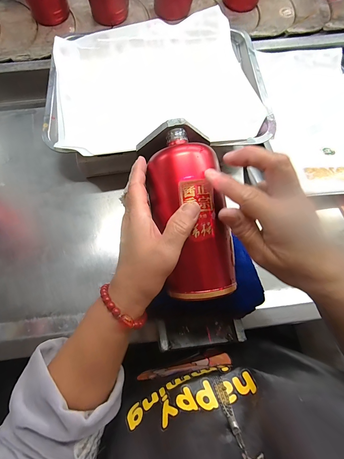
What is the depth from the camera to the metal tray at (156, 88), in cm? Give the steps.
Edge pixels: (43, 130), (272, 113)
Real span across the line of sight ≈ 39.7 cm
Span in pixels = sqrt((272 - 43)^2 + (130 - 113)^2) = 230 px
Focal length ≈ 240 px
Distance = focal length * real span / span in pixels = 240 * 39.7 / 230 = 41.4 cm
